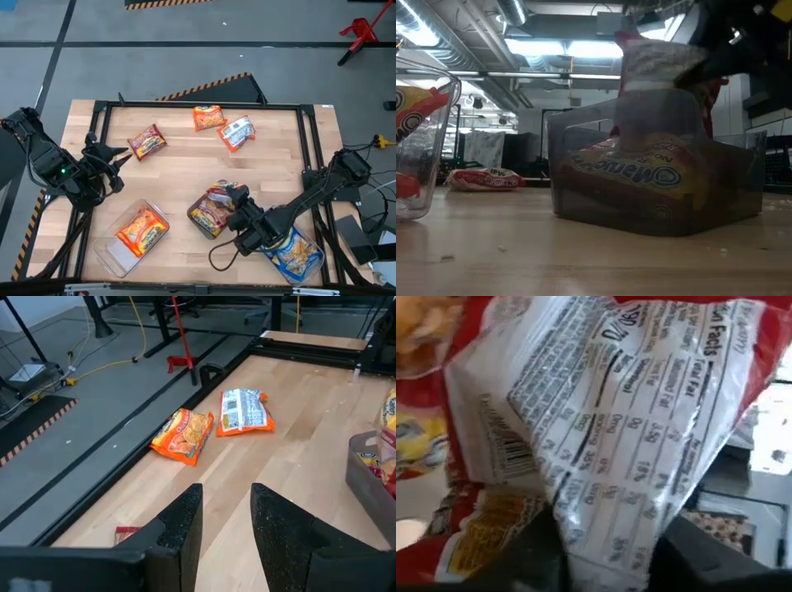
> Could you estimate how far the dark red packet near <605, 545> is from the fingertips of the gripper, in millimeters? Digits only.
35
